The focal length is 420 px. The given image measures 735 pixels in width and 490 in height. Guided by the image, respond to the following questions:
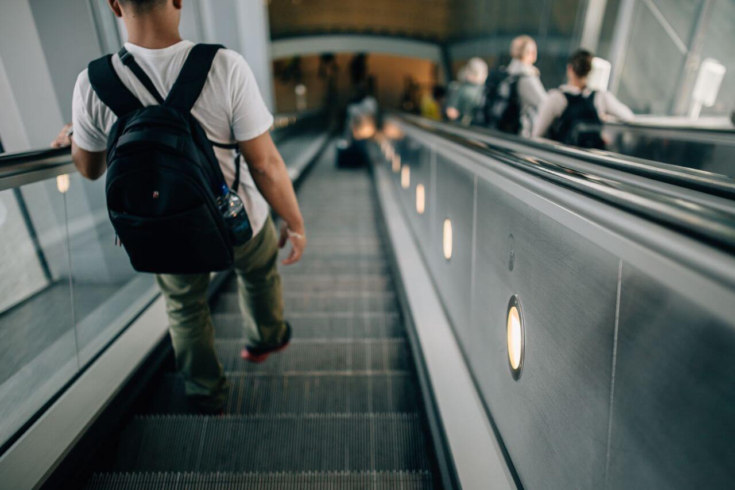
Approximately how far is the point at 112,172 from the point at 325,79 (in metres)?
34.6

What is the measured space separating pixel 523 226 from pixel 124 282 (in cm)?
233

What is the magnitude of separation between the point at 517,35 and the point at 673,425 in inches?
621

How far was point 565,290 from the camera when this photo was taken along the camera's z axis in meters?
1.04

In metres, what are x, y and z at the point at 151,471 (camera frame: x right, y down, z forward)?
(-0.90, 0.94, 1.75)

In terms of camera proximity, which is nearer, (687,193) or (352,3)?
(687,193)

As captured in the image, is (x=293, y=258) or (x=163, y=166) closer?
(x=163, y=166)

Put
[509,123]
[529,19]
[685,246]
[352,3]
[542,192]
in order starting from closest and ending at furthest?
[685,246] < [542,192] < [509,123] < [529,19] < [352,3]

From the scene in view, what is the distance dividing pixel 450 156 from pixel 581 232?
1.49m

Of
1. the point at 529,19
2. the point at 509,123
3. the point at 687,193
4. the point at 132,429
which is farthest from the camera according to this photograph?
the point at 529,19

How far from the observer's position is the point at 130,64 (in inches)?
55.7

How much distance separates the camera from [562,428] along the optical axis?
3.53ft

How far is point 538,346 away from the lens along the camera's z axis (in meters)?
1.22

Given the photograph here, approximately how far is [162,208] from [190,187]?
12cm

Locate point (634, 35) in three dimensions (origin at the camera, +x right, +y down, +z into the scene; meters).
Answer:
(4.80, -3.76, 7.55)

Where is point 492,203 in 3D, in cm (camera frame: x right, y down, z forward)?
(48, -16, 162)

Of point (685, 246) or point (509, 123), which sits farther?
point (509, 123)

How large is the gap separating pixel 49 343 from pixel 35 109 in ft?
4.57

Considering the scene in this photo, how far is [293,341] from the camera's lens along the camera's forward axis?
276 cm

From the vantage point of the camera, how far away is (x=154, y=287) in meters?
2.71

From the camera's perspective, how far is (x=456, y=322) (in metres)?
2.35

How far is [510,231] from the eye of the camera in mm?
1418

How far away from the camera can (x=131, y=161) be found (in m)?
1.32
